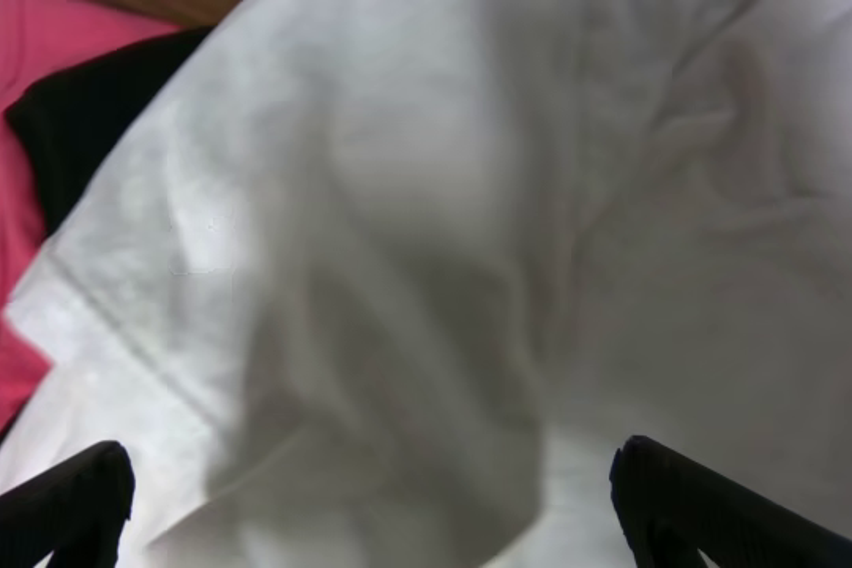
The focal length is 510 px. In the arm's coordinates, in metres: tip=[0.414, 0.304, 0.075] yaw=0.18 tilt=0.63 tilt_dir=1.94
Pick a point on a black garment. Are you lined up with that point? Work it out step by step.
Black garment: at (73, 115)
Going straight down, the gripper lands at: (395, 430)
Error right in the picture ~ -0.121 m
Error up in the picture ~ 0.109 m
Picture right, in the arm's axes = (cos(yaw), sin(yaw)) = (cos(0.18), sin(0.18)) = (0.984, 0.179)
Picture up, in the arm's axes = (-sin(yaw), cos(yaw)) = (-0.179, 0.984)
Move = error right * picture right + error up * picture up = -0.121 * (0.984, 0.179) + 0.109 * (-0.179, 0.984) = (-0.139, 0.086) m
New position = tip + move = (0.414, 0.304) + (-0.139, 0.086) = (0.275, 0.390) m
Distance to move = sqrt((-0.139)**2 + 0.086**2) = 0.163 m
Lined up (within 0.02 m)? 0.163 >= 0.02, so no
